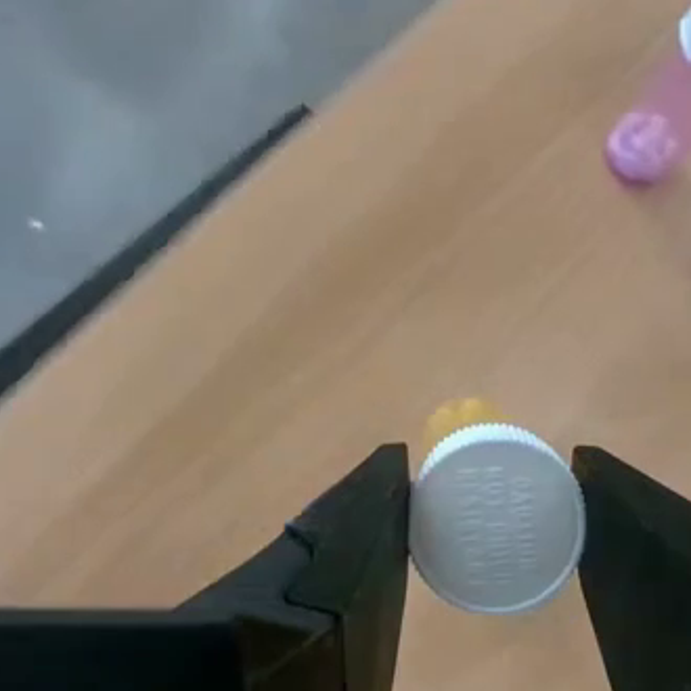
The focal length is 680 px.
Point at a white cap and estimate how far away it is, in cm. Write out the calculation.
Pixel: (499, 505)
Edges: (496, 424), (496, 612)
Span in the image = 612 − 424 = 188 px
True span ≈ 2.6 cm
Distance from the camera = focal length × true span ÷ span in the image = 680 × 2.6 ÷ 188 = 9.4 cm
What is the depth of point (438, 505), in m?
0.10
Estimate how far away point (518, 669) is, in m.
0.17
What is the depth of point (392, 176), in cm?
19.9
